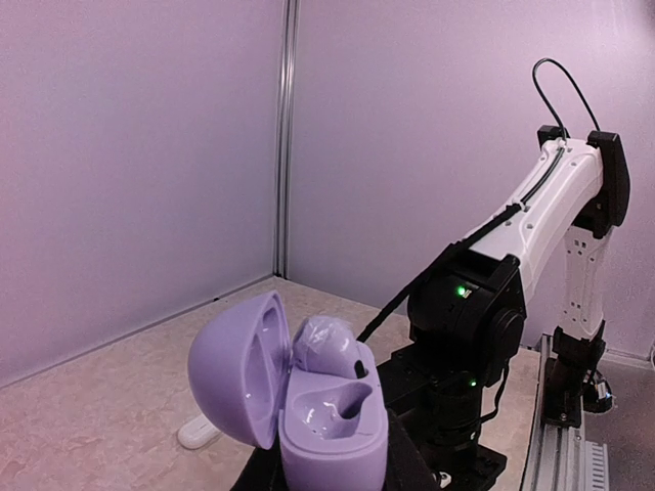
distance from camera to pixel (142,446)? The depth is 37.7 cm.
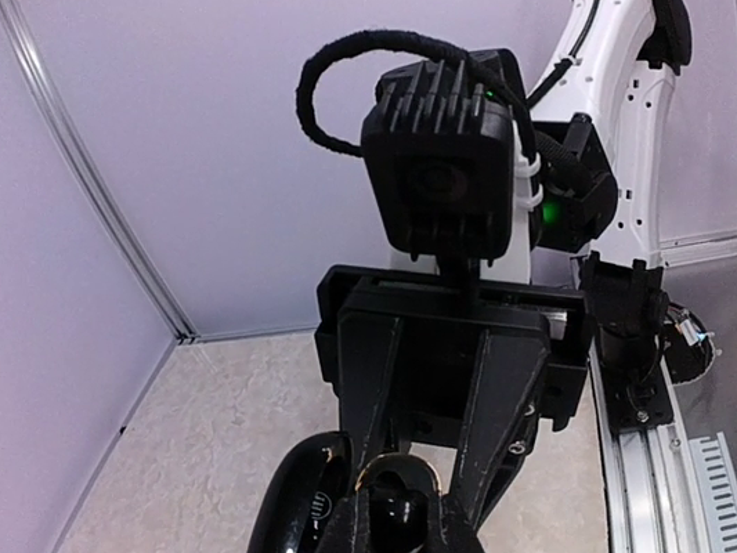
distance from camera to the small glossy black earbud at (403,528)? The depth is 8.5 cm.
